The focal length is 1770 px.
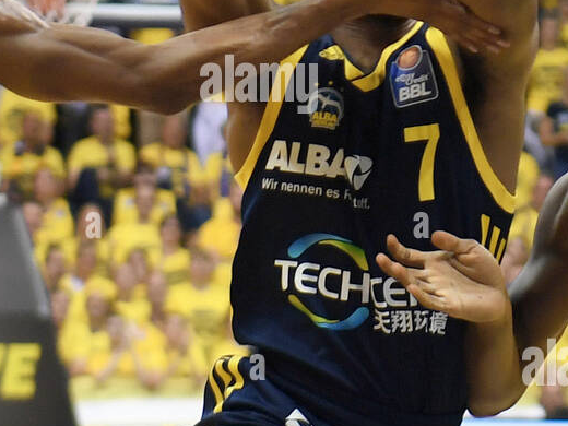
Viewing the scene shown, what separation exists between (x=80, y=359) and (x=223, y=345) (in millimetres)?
796

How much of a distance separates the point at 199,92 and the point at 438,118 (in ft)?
2.02

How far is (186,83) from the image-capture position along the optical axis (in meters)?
3.97

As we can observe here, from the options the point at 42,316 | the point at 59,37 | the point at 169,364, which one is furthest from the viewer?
the point at 169,364

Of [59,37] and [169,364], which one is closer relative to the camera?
[59,37]

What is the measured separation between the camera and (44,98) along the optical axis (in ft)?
13.2

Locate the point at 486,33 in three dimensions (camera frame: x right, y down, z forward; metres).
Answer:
(0.46, -0.41, 4.03)

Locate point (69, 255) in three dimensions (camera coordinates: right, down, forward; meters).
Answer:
(-1.20, 0.23, 9.89)

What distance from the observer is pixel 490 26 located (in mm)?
4024

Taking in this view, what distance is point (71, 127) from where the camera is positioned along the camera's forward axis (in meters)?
10.7

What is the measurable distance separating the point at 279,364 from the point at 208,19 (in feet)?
2.85

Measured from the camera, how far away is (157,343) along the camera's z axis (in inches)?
375

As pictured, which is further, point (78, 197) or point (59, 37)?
point (78, 197)

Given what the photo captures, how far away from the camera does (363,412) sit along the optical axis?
420 centimetres

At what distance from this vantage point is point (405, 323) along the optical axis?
13.8 ft

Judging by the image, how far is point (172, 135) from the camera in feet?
35.1

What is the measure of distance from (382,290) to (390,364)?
6.9 inches

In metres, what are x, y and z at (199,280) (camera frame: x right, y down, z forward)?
(-0.47, 0.38, 9.95)

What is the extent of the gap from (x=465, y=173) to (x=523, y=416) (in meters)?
4.33

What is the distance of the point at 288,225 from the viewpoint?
14.0 ft

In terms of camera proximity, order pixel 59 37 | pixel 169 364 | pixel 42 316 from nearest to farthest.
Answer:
1. pixel 59 37
2. pixel 42 316
3. pixel 169 364

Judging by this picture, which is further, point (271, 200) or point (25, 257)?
point (25, 257)

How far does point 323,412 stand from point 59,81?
1.00 m
